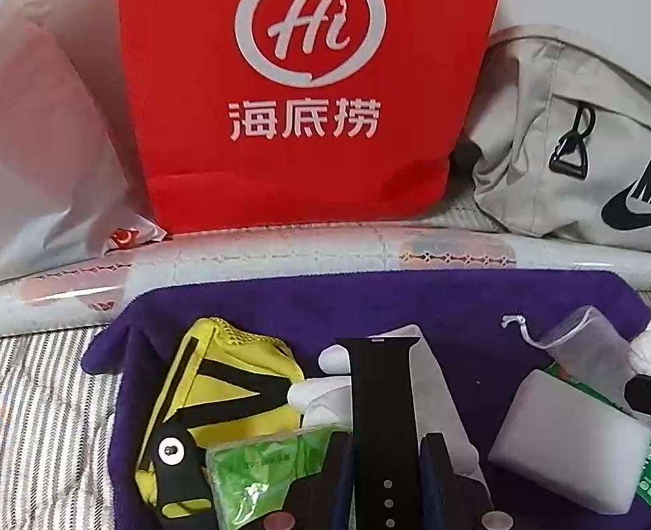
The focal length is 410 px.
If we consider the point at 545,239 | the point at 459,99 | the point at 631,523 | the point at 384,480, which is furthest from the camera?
the point at 545,239

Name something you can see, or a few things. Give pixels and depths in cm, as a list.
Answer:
- purple towel [392, 307]: 23.2 cm
- green wipes pack [254, 471]: 11.1 cm
- white sponge block [569, 451]: 15.1 cm
- yellow pouch [221, 372]: 19.4 cm
- rolled sheet [327, 261]: 23.4 cm
- red paper bag [313, 50]: 21.8 cm

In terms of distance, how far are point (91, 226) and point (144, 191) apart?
0.186 feet

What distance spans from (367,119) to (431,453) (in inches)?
8.50

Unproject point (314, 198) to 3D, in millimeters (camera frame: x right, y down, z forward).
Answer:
(-9, -49, 293)

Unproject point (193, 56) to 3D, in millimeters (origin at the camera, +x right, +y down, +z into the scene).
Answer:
(-81, -127, 210)

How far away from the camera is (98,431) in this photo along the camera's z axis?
0.19m

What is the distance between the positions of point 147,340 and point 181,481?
3.34 inches

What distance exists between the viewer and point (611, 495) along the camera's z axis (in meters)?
0.14

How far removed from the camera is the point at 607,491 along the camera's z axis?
136 mm

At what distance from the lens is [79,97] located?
21.9cm

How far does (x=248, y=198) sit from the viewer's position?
0.29m

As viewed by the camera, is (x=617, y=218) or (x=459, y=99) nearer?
(x=459, y=99)

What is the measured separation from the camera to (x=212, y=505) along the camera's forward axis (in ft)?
0.42

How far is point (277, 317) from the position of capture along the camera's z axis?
0.728 ft

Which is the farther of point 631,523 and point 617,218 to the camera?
point 617,218

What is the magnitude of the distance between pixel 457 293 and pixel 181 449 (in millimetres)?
178

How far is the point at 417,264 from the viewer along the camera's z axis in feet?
0.79
